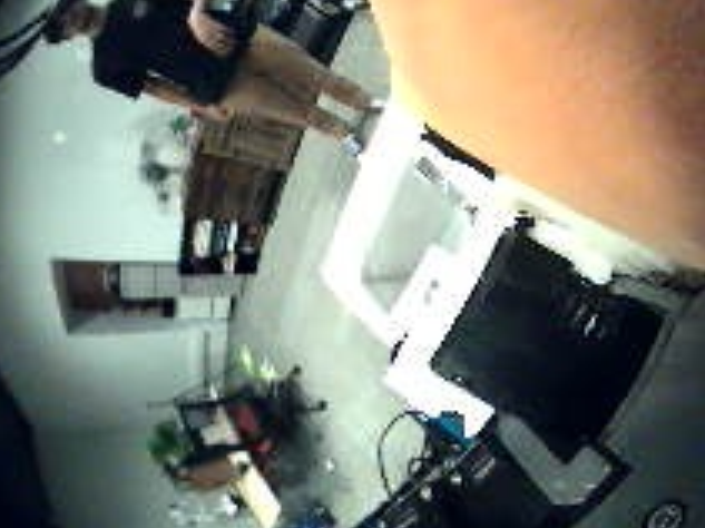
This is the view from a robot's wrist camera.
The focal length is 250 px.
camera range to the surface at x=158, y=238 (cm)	204
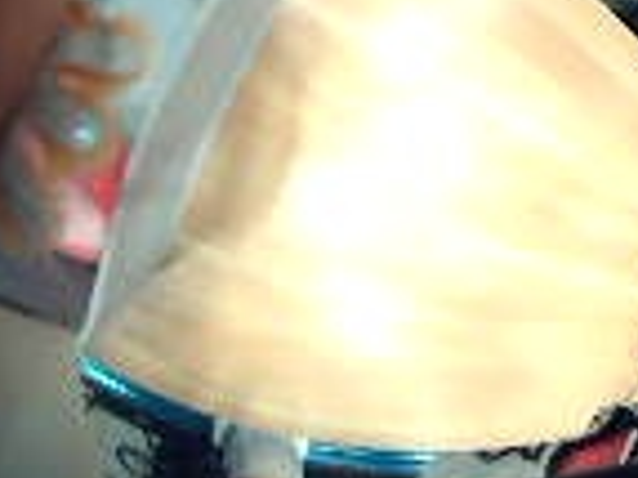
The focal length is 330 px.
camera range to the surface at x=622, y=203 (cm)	40
